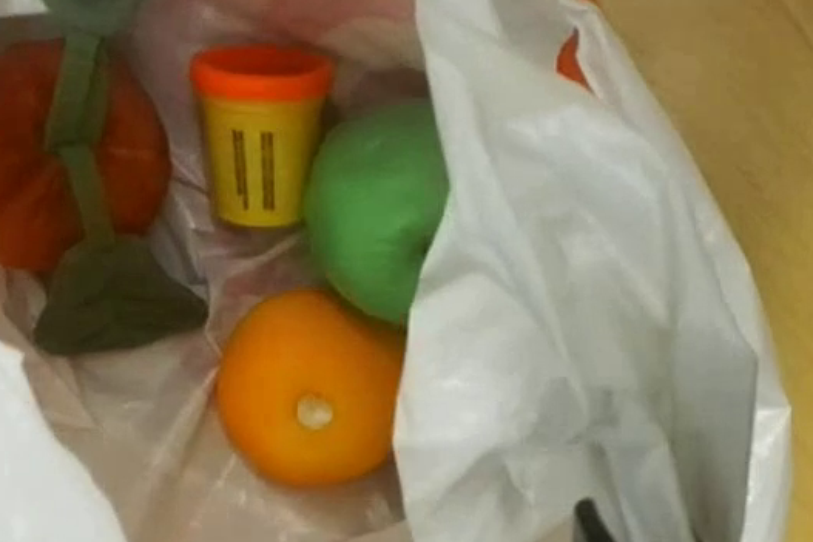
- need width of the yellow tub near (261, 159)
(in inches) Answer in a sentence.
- The yellow tub near (261, 159) is roughly 1.5 inches across.
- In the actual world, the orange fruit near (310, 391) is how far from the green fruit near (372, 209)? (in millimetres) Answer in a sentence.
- From the orange fruit near (310, 391) to the green fruit near (372, 209) it is 74 millimetres.
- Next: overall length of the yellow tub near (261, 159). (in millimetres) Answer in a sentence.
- The real-world length of the yellow tub near (261, 159) comes to approximately 63 millimetres.
